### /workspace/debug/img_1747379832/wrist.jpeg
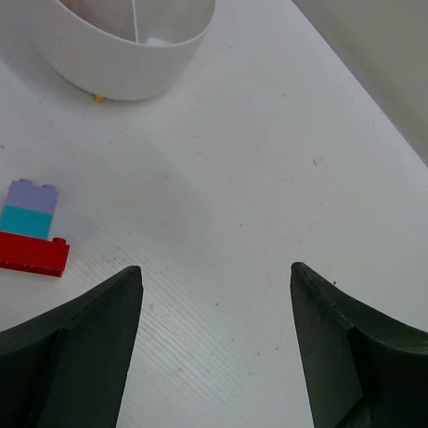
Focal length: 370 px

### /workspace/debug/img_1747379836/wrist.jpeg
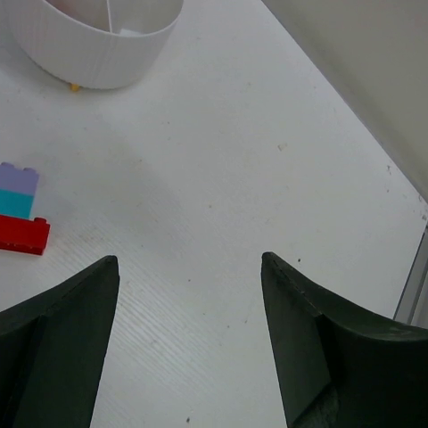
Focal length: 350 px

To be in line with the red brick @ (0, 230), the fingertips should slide 0.140 m left.
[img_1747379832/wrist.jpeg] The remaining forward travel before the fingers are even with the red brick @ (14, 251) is 0.065 m.
